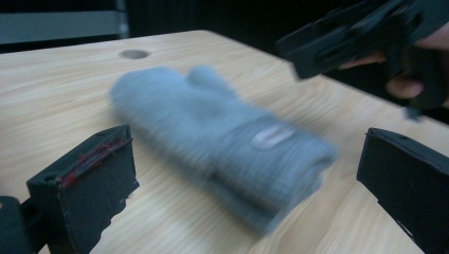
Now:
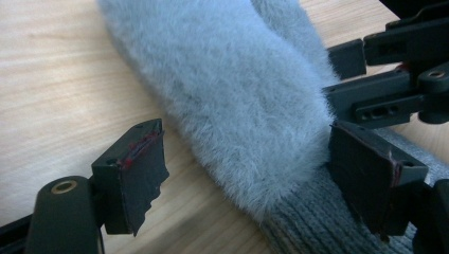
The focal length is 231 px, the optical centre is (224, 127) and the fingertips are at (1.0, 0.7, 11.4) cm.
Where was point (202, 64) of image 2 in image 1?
[163, 106]
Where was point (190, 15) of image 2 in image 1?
[154, 90]
